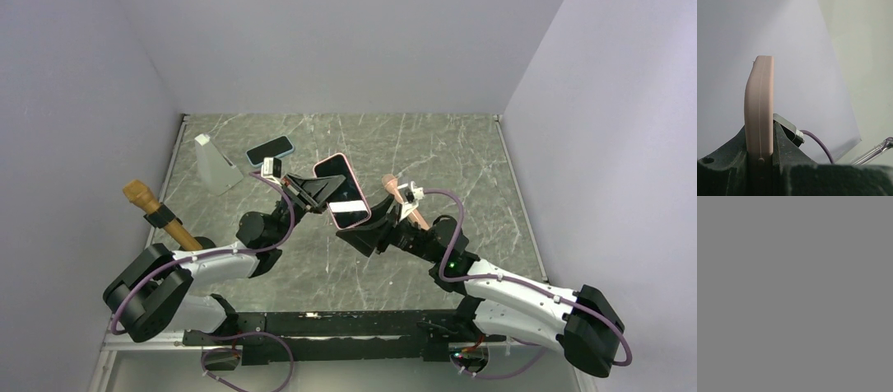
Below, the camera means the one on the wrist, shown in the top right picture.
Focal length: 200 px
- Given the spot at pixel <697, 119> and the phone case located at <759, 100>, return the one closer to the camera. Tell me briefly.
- The phone case located at <759, 100>, by the look of it.
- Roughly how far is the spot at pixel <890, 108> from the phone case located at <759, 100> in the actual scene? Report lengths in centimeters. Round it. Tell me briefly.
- My estimate is 118 centimetres.
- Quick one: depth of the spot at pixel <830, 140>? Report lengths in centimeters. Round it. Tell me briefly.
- 92 centimetres, roughly.
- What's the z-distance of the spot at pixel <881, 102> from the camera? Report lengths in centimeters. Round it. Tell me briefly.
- It's about 110 centimetres away.
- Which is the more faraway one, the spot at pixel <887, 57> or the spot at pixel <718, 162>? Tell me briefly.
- the spot at pixel <887, 57>
